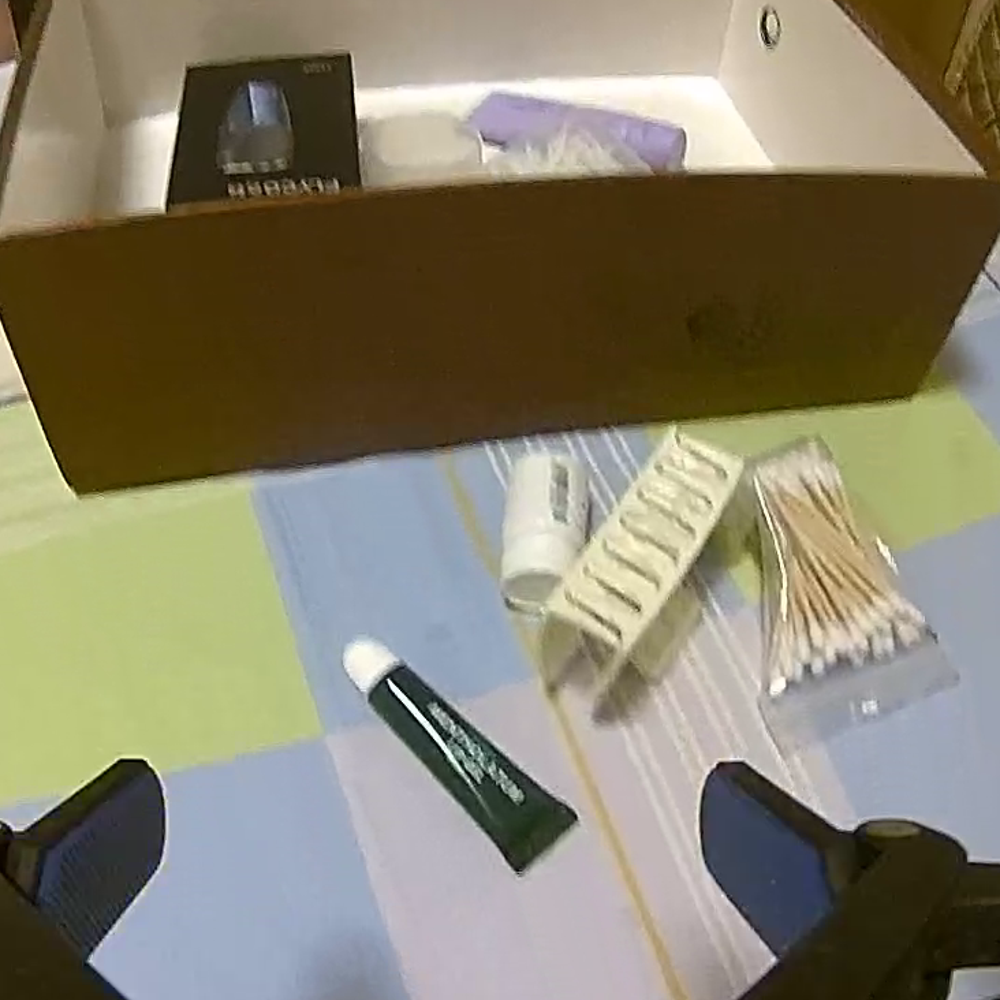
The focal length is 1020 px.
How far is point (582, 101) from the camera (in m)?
0.50
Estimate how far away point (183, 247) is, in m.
0.27
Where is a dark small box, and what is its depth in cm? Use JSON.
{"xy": [260, 131], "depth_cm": 40.3}
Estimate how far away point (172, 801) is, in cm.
28.8
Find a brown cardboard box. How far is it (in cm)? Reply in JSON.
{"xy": [813, 254], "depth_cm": 31.1}
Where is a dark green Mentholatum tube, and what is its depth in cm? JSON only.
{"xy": [518, 816], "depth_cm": 27.9}
